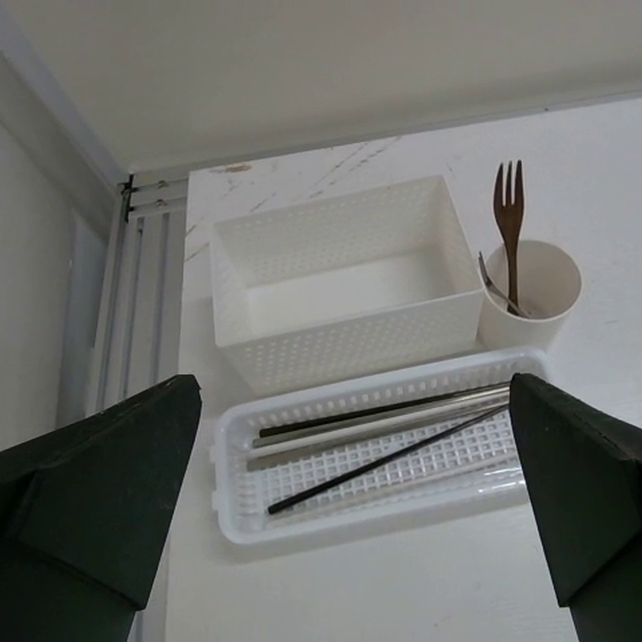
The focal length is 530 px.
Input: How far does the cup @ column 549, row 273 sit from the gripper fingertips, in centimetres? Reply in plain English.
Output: The cup @ column 549, row 273 lies roughly 32.4 centimetres from the fingertips.
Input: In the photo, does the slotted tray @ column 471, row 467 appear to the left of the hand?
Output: No
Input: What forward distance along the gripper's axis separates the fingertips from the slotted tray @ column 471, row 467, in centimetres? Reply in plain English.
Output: In the gripper's forward direction, the gap from the tips to the slotted tray @ column 471, row 467 measures 9.2 centimetres.
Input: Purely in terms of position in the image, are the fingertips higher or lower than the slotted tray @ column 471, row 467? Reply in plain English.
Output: In the image, the fingertips appear higher than the slotted tray @ column 471, row 467.
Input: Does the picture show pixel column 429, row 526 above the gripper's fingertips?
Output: No.
